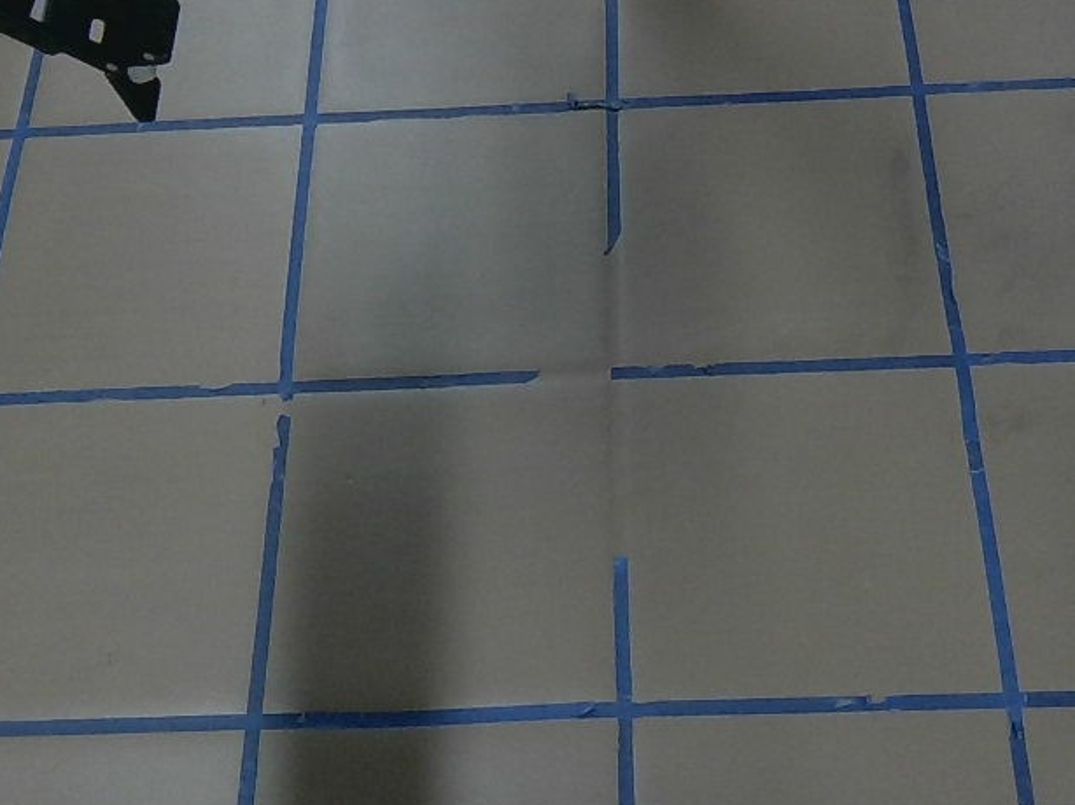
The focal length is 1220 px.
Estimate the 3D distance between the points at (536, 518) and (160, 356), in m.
0.312
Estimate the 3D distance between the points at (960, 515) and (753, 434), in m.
0.149
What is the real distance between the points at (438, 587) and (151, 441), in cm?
24.1
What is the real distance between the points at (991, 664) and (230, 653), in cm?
49.8
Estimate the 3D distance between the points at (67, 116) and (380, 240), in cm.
29.8
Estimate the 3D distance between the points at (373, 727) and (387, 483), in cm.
16.8
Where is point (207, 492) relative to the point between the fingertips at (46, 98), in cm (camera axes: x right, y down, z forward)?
-3.3, 20.0, 33.0
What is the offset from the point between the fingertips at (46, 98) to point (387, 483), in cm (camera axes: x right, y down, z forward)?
9.6, 19.3, 32.5
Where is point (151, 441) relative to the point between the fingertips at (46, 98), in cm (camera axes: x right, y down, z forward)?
-7.8, 16.4, 34.7
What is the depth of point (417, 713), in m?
0.793
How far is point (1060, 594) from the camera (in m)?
0.801
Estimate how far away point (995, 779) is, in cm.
75.6
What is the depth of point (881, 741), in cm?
76.9
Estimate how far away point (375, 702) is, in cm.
79.7
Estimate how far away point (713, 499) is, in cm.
83.9
